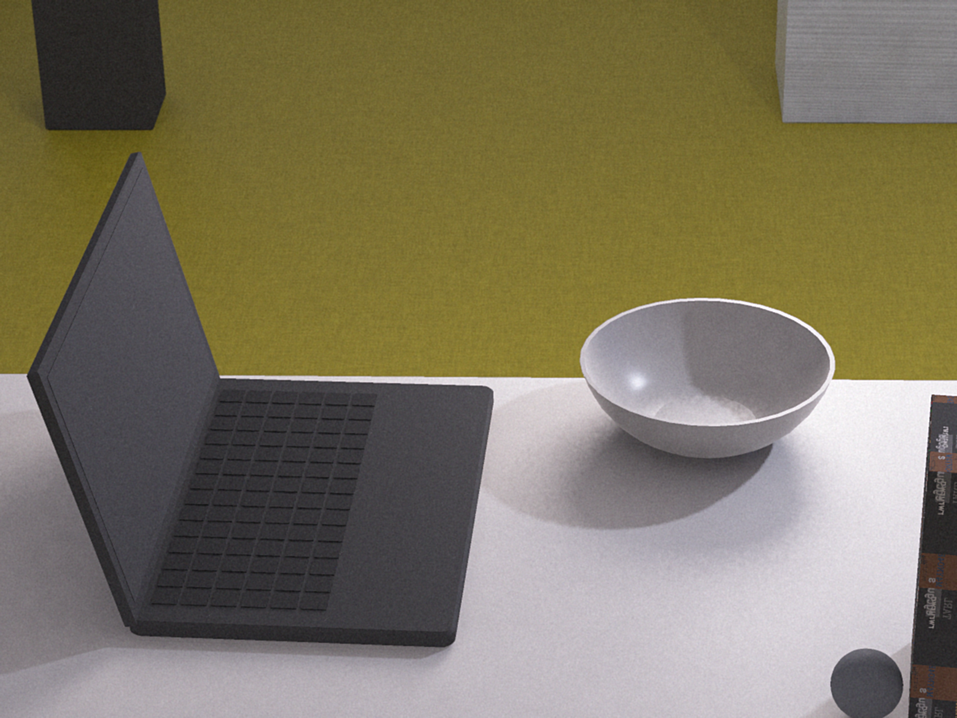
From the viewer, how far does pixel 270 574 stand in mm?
1673

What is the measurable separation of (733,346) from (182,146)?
79.75 inches

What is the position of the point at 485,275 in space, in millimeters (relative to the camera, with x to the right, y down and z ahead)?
(9, -109, 3432)

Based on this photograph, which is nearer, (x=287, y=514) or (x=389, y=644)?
(x=389, y=644)

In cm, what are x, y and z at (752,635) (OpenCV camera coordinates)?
(17.0, 17.2, 162.6)

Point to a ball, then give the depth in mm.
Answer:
[866, 684], 1524 mm

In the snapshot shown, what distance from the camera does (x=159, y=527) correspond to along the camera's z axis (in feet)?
5.59

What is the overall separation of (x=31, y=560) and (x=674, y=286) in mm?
1786

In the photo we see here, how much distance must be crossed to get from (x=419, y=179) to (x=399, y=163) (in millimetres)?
60

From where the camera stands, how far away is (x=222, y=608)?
1.64 metres

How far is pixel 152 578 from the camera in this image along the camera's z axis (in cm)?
167.1

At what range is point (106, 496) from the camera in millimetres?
1617

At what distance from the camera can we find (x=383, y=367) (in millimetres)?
3230

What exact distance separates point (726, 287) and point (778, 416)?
1.66 metres

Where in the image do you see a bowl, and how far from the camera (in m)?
(706,374), 1.882 m

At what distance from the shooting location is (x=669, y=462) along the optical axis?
70.91 inches

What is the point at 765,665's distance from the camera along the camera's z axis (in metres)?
1.60
